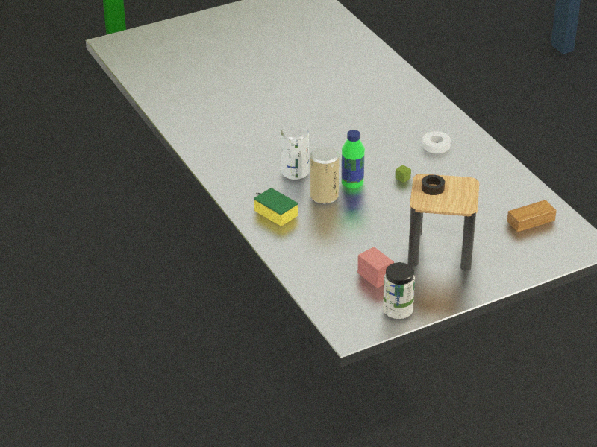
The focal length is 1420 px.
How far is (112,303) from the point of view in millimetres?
4251

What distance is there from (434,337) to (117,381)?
3.034 ft

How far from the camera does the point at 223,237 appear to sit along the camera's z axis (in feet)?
14.77

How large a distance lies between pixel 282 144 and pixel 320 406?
0.91 meters

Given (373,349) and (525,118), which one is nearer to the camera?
(373,349)

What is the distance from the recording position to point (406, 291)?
9.580 feet

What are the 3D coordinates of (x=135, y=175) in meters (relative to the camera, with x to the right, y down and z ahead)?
(-0.550, -0.162, 4.772)

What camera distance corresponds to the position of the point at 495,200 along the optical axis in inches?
129.81

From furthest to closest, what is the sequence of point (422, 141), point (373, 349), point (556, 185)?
1. point (556, 185)
2. point (422, 141)
3. point (373, 349)

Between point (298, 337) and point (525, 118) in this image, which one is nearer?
point (298, 337)

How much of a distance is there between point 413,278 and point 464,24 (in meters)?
2.83

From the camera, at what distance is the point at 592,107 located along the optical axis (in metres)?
5.09

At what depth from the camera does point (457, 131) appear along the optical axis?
3526 mm

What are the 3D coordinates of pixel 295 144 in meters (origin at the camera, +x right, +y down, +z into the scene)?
(-0.008, -0.184, 3.300)

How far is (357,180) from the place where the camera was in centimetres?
332.8

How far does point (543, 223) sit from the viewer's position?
3223 mm

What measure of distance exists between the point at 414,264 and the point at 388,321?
193 mm

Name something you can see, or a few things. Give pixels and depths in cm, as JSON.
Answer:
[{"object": "can", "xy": [295, 151], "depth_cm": 331.1}, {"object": "jar", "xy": [398, 290], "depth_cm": 291.5}]
